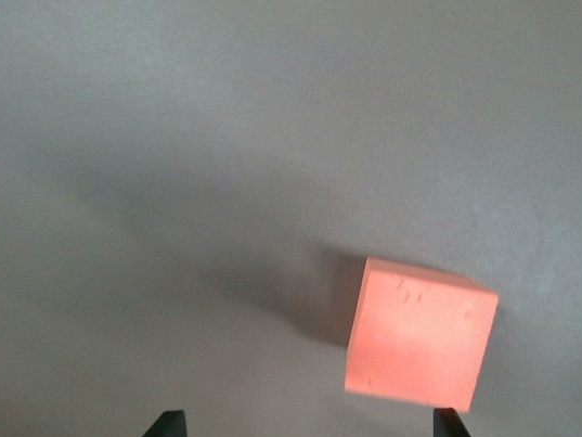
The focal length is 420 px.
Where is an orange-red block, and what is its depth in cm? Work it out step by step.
Pixel: (424, 320)
Edges: (354, 323), (485, 348)
Size in the image = sqrt((485 - 354)^2 + (348 - 323)^2) = 133 px
Real size ≈ 6.3 cm
Depth = focal length * real size / size in the image = 420 * 6.3 / 133 = 19.9 cm
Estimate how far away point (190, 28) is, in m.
0.241
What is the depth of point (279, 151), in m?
0.248
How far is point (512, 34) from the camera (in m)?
0.234
